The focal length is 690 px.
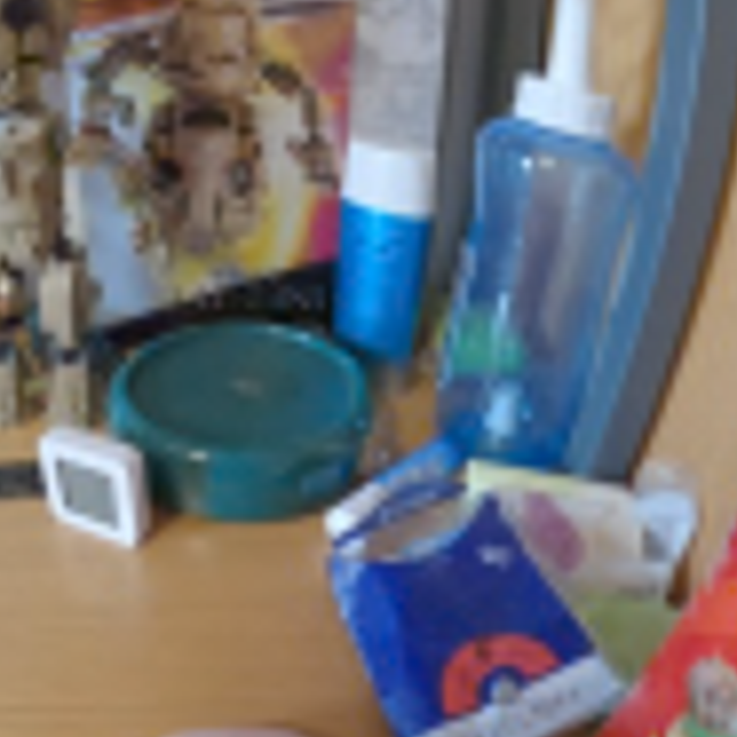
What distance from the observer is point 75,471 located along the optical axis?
25.4cm

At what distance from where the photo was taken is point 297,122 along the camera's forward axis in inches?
13.78

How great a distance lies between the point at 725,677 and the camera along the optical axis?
13.6 centimetres

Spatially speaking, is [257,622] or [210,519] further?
[210,519]

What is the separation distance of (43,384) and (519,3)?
0.346 m

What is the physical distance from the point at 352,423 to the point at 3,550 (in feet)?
0.520

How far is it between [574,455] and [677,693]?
0.173m

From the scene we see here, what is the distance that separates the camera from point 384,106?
1.164 ft

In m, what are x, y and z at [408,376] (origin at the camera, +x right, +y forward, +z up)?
(0.022, 0.383, -0.004)

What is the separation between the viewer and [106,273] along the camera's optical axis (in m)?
0.366

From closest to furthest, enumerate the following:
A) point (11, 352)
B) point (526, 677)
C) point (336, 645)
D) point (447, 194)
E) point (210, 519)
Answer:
point (526, 677), point (336, 645), point (210, 519), point (11, 352), point (447, 194)

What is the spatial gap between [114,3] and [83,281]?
14.8 cm

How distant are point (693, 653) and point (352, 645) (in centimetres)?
13.1

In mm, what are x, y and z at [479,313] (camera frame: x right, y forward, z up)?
(50, 307, 26)

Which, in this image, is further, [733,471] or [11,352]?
[11,352]

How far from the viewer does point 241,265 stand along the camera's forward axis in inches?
15.15

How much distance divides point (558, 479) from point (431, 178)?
0.151 metres

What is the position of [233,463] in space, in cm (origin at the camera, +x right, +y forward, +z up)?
(-5.3, 27.0, -3.7)

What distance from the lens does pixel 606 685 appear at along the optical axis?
202 millimetres

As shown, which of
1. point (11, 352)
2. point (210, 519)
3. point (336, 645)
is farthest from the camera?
point (11, 352)

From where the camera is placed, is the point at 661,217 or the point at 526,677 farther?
the point at 661,217

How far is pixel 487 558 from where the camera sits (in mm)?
248

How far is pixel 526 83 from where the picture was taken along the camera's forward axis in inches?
10.42
